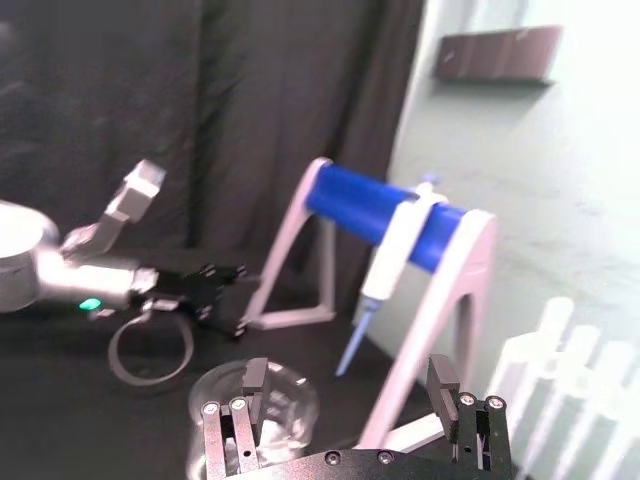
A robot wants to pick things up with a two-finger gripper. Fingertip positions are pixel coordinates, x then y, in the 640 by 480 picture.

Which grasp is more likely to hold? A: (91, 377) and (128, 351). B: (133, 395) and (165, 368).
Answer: A

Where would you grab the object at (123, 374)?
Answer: [[111, 378], [129, 364]]

